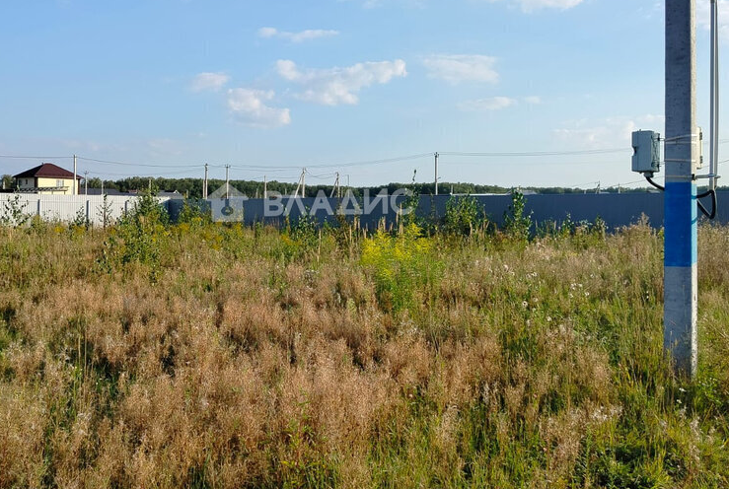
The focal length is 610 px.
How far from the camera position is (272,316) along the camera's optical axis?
544 centimetres

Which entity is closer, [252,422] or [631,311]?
[252,422]

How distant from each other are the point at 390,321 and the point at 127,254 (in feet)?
14.1

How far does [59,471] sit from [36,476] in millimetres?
102

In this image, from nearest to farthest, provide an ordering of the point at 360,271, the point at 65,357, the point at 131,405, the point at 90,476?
1. the point at 90,476
2. the point at 131,405
3. the point at 65,357
4. the point at 360,271

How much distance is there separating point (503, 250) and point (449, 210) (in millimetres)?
5214

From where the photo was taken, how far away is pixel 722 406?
399 centimetres

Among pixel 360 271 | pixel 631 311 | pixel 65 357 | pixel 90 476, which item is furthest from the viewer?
pixel 360 271

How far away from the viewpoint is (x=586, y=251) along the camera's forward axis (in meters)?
8.34

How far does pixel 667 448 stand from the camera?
11.3 feet

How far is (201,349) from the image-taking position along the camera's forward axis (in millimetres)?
4603

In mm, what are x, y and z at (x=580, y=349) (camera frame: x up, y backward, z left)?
(-744, -4462, -1516)

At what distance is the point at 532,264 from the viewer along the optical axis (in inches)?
289

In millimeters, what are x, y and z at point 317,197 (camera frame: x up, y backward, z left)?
(1700, -22185, 1752)

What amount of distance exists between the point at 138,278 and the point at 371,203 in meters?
15.8

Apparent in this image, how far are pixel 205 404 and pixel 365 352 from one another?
1.54 metres

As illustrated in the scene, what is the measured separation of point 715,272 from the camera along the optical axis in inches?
271

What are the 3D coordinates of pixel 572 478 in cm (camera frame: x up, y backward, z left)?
(-115, -308, -101)

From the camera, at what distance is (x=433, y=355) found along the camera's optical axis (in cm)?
460

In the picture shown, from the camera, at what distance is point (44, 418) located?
3437 millimetres

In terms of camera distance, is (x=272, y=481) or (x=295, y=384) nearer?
(x=272, y=481)

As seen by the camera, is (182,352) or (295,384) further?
(182,352)

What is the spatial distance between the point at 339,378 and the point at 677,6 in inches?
140
